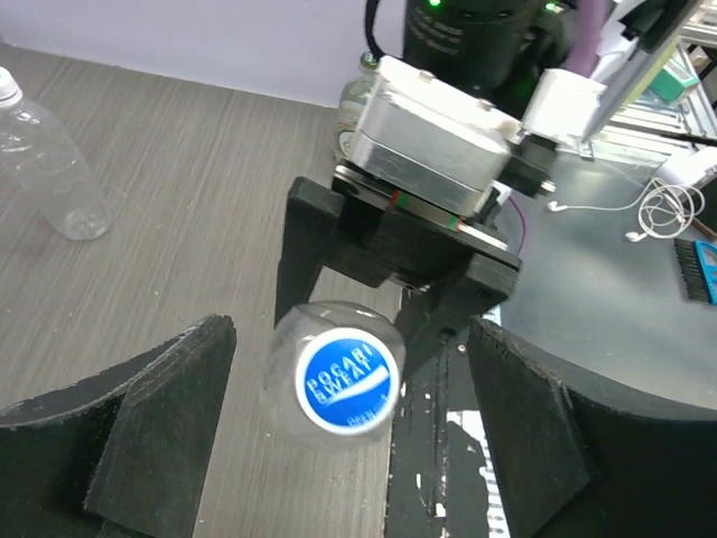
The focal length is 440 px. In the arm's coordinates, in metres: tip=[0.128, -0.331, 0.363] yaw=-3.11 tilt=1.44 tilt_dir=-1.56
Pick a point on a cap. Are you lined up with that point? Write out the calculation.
Cap: pixel (347, 380)
Where the gripper would land if lowered straight down: (313, 471)
Gap right in the picture ≈ -0.002 m
Gap up in the picture ≈ -0.025 m, ignoring height (the point only appears above the landing spot because of the viewpoint)
Picture right, in the arm's axes = (cos(yaw), sin(yaw)) = (cos(-3.11), sin(-3.11)) = (-1.000, -0.032)
Picture up, in the arm's axes = (-sin(yaw), cos(yaw)) = (0.032, -1.000)
Move = gap right · picture right + gap up · picture up = -0.002 · (-1.000, -0.032) + (-0.025) · (0.032, -1.000) = (0.001, 0.025) m
Goal = tip + move = (0.128, -0.331) + (0.001, 0.025) = (0.129, -0.306) m
Length of the move = √(0.001² + 0.025²) = 0.025 m
Lined up (within 0.02 m)? 0.025 ≥ 0.02, so no
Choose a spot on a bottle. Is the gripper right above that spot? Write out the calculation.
Bottle: pixel (40, 156)
Where the gripper would land if lowered straight down: (313, 471)
Gap right in the picture ≈ -0.282 m
Gap up in the picture ≈ 0.259 m
Picture right, in the arm's axes = (cos(yaw), sin(yaw)) = (cos(-3.11), sin(-3.11)) = (-1.000, -0.032)
Picture up, in the arm's axes = (-sin(yaw), cos(yaw)) = (0.032, -1.000)
Move = gap right · picture right + gap up · picture up = -0.282 · (-1.000, -0.032) + 0.259 · (0.032, -1.000) = (0.290, -0.250) m
Goal = tip + move = (0.128, -0.331) + (0.290, -0.250) = (0.418, -0.581) m
Length of the move = √(0.290² + (-0.250)²) = 0.383 m
Lined up (within 0.02 m)? 0.383 ≥ 0.02, so no
